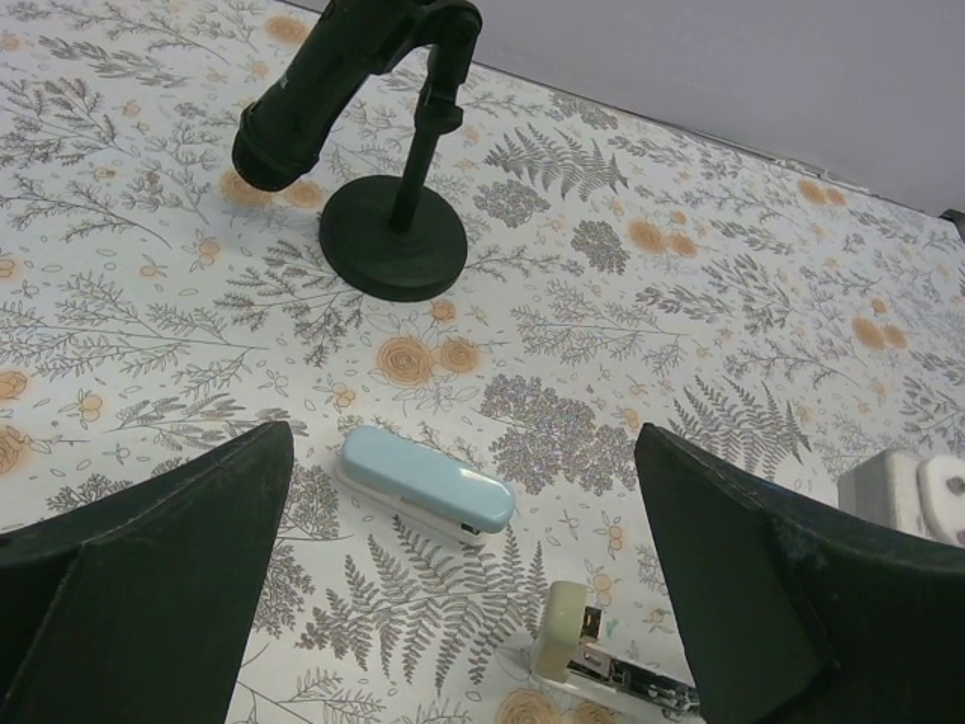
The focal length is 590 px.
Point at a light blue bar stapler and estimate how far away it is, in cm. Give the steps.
Pixel: (383, 466)
Opposite edges: (343, 448), (506, 522)
Size in pixels = sqrt((506 - 343)**2 + (522 - 448)**2) = 179 px
Physical size ~ 10.1 cm
Distance from the camera = focal length * physical size / size in pixels = 590 * 10.1 / 179 = 33.3 cm
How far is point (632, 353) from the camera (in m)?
0.487
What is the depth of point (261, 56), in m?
0.516
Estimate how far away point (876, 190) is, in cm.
78.2
